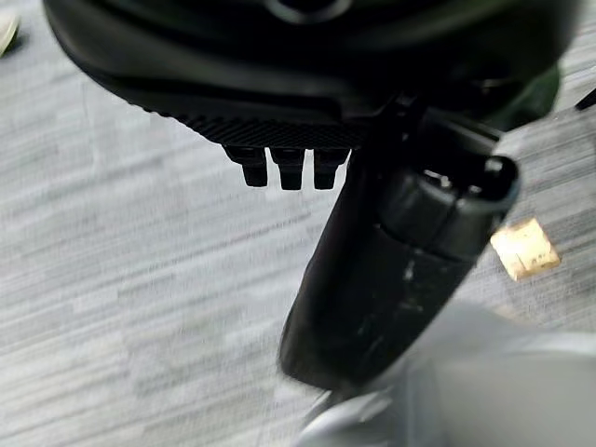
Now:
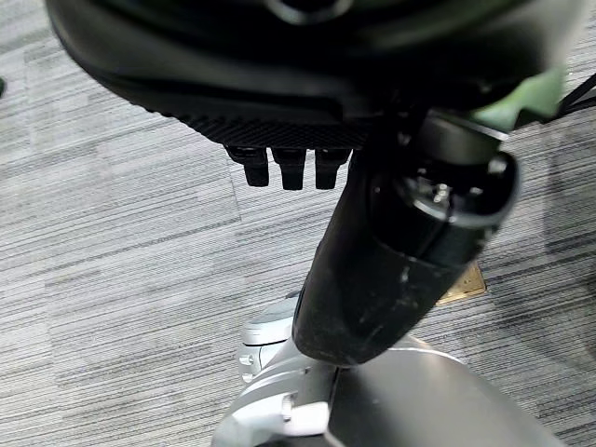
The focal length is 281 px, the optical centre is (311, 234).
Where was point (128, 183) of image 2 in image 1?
[197, 190]
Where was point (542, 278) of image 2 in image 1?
out of view
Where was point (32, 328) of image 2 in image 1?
[105, 337]
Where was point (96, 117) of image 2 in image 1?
[160, 131]
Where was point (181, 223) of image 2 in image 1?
[252, 224]
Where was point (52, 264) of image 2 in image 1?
[125, 272]
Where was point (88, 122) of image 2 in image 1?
[153, 136]
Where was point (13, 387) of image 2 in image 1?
[87, 403]
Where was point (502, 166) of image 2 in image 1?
on the gripper
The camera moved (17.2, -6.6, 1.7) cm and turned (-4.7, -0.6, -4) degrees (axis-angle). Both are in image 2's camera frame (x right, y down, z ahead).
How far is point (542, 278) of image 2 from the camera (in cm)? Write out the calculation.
In image 1: out of view, so can't triangulate
Depth by eye ≈ 58.2 cm
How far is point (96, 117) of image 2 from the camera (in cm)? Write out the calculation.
In image 1: (160, 131)
Lens distortion: small
Corrected for the turn = (160, 131) rotated by (4.7, 0.6, 4) degrees = (167, 94)
Disparity in x = 167 − 96 = 71 px
Pixels from centre = 167 − 311 = -144 px
Depth = (focal length × move right − pixels from centre × move ahead) ÷ disparity = (281 × 17.2 − (-144) × 1.7) ÷ 71 = (4833.2 − (-244.8)) ÷ 71 = 5078 ÷ 71 = 71.5 cm
